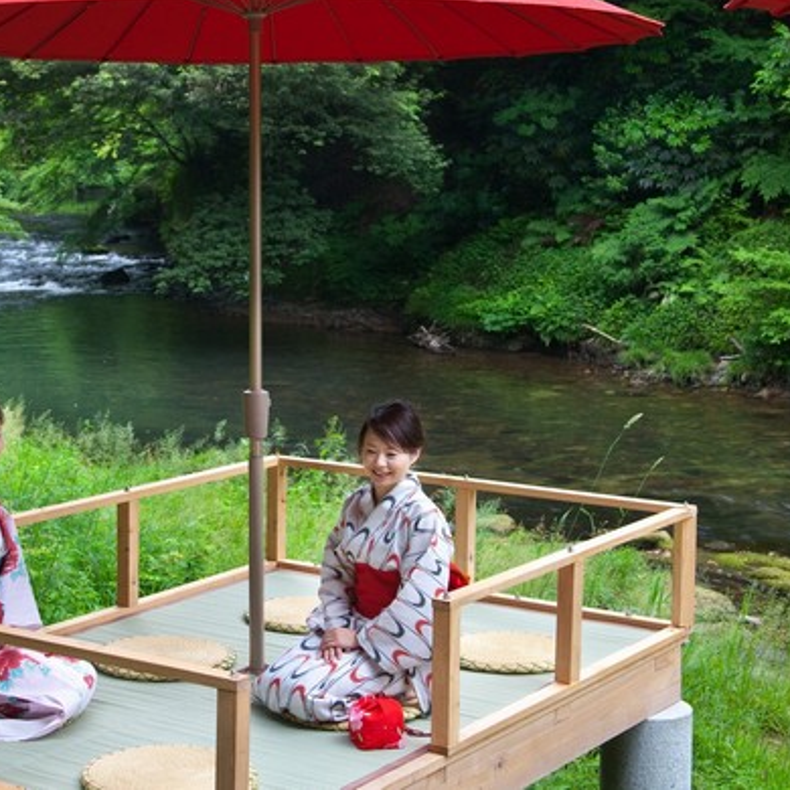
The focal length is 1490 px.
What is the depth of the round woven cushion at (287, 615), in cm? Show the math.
Edge pixels: (264, 605), (316, 605)
Real size ≈ 19.1 cm
Size in the image = 316 − 264 = 52 px
Distance from the camera = focal length × real size / size in the image = 1490 × 19.1 / 52 = 547.3 cm
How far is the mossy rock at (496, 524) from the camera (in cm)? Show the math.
Edge pixels: (476, 524), (517, 524)
Real size ≈ 30.6 cm
Size in the image = 517 − 476 = 41 px
Distance from the camera = focal length × real size / size in the image = 1490 × 30.6 / 41 = 1112.0 cm
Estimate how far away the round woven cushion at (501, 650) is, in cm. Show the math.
Edge pixels: (459, 653), (555, 653)
Real size ≈ 32.3 cm
Size in the image = 555 − 459 = 96 px
Distance from the camera = focal length × real size / size in the image = 1490 × 32.3 / 96 = 501.3 cm
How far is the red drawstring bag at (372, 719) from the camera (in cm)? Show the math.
Edge pixels: (347, 722), (405, 722)
Real size ≈ 16.1 cm
Size in the image = 405 − 347 = 58 px
Distance from the camera = focal length × real size / size in the image = 1490 × 16.1 / 58 = 413.6 cm
